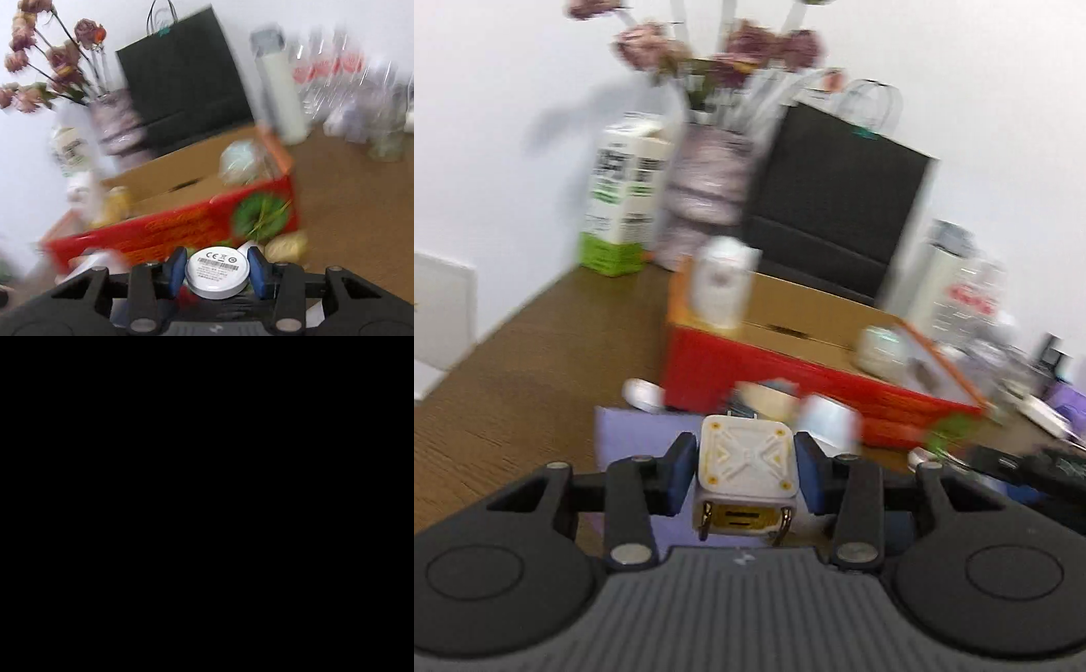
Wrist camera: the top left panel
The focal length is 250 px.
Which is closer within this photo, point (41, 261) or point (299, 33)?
point (41, 261)

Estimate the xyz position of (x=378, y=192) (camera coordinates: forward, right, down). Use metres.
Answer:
(0.241, 0.202, 0.024)

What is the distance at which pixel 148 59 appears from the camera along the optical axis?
19.54 inches

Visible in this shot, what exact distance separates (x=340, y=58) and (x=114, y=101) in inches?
20.93

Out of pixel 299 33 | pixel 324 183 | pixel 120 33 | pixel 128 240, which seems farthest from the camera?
pixel 120 33

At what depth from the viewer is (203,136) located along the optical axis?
1.765 ft

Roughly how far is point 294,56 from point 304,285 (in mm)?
549

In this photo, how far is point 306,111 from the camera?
541 millimetres

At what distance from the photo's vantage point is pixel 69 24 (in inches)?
22.22

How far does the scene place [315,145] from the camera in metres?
0.431

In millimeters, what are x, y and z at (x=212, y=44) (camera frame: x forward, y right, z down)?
(452, 9, -248)

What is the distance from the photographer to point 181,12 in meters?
0.529

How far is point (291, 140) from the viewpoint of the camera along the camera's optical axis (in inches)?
18.57

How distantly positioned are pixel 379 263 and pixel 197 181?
338 mm

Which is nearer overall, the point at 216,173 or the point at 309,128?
the point at 216,173

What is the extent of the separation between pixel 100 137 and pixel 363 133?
56.4 centimetres

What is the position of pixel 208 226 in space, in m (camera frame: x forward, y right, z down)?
(0.229, 0.001, 0.055)

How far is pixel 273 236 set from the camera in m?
0.228

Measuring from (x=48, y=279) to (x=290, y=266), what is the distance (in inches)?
16.49

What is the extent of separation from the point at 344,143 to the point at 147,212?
0.369 m

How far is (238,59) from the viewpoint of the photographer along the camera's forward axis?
0.560 meters

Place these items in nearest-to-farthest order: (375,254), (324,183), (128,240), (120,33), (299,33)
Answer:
(375,254)
(128,240)
(324,183)
(299,33)
(120,33)

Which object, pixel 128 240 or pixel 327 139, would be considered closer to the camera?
pixel 128 240
